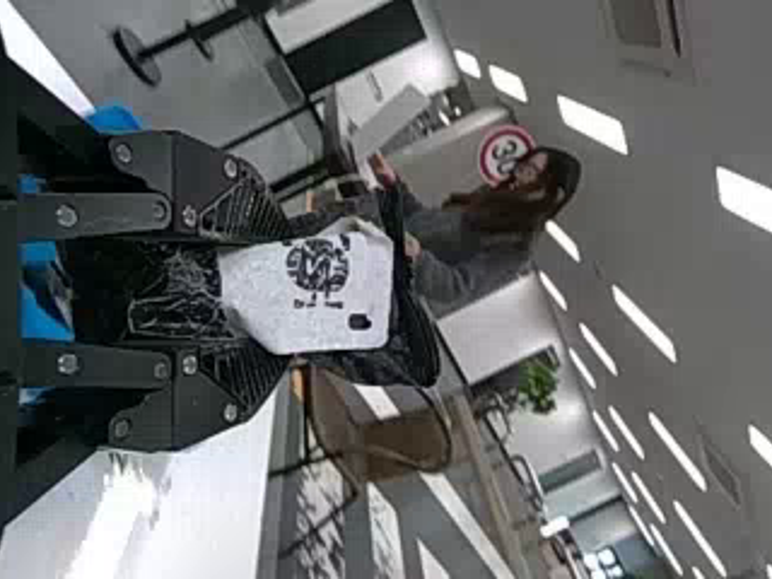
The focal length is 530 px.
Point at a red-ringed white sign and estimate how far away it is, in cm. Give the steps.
Position in the image: (510, 141)
Edge pixels: (480, 174), (523, 131)
Apparent size = √((523 - 480)² + (174 - 131)²) = 61 px
True size ≈ 45.1 cm
Depth = focal length × true size / apparent size = 530 × 45.1 / 61 = 391.9 cm
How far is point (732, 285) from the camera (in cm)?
357.9
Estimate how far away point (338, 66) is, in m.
7.486
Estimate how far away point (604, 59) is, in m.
3.895
